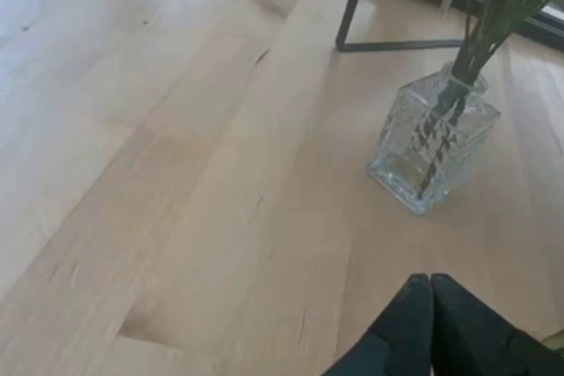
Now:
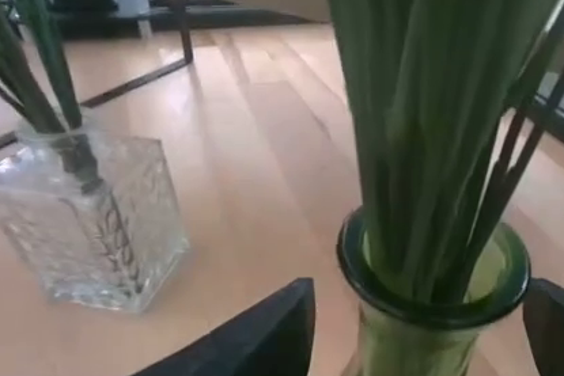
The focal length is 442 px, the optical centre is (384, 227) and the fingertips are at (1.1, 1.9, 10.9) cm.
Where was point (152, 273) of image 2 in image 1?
[438, 192]
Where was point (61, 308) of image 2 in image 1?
[370, 181]
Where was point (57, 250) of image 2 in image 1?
[399, 145]
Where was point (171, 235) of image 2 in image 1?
[455, 176]
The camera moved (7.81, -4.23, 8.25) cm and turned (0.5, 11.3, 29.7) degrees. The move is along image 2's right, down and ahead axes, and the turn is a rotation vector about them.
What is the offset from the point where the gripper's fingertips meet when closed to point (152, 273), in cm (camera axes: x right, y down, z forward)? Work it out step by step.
Match in image 1: (438, 192)
Lens distortion: small
Without the rotation = (438, 192) rotated by (-0.5, -11.3, -29.7) degrees = (331, 196)
Disparity in x = 331 - 152 = 179 px
Pixels from centre = 331 - 384 = -53 px
Depth = (focal length * move right - pixels from centre * move ahead) / disparity = (442 * 7.81 - (-53) * 8.25) / 179 = (3452.02 - (-437.25)) / 179 = 3889.27 / 179 = 21.7 cm
Right of the camera = (x - centre x) * depth / focal length = (152 - 384) * 21.7 / 442 = -11.4 cm
Down from the camera = (y - centre y) * depth / focal length = (273 - 227) * 21.7 / 442 = 2.3 cm
From the fingertips = (right, down, depth) - fingertips = (-11.4, 2.3, 21.7) - (1.1, 1.9, 10.9) = (-12.5, 0.4, 10.8) cm
Would closing now pinch that exact spot? no
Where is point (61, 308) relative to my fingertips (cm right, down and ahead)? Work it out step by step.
Match in image 1: (370, 181)
Lens distortion: small
Without the rotation = (370, 181) rotated by (-0.5, -11.3, -29.7) degrees = (264, 219)
Disparity in x = 264 - 61 = 203 px
Pixels from centre = 264 - 384 = -120 px
Depth = (focal length * move right - pixels from centre * move ahead) / disparity = (442 * 7.81 - (-120) * 8.25) / 203 = (3452.02 - (-990)) / 203 = 4442.02 / 203 = 21.9 cm
Right of the camera ≈ -16.2 cm
Down from the camera ≈ 4.1 cm
From the fingertips = (right, down, depth) - fingertips = (-16.2, 4.1, 21.9) - (1.1, 1.9, 10.9) = (-17.3, 2.2, 11.0) cm
Would closing now pinch that exact spot? no
